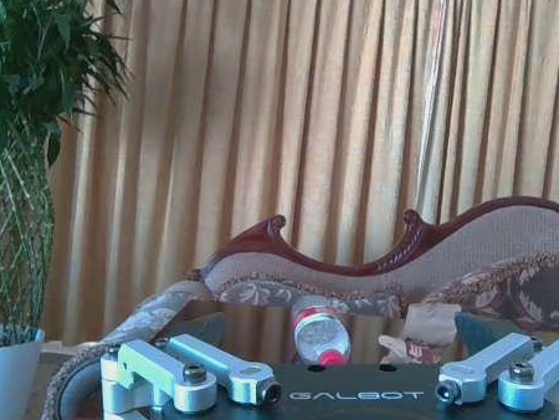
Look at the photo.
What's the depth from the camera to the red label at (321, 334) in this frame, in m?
0.62 metres

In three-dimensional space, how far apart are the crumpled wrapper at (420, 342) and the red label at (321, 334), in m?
0.13 metres

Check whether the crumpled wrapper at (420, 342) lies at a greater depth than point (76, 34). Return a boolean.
False

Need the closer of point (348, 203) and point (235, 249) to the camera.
Point (235, 249)

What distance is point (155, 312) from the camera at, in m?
1.52 metres

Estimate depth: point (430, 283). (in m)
1.95 metres

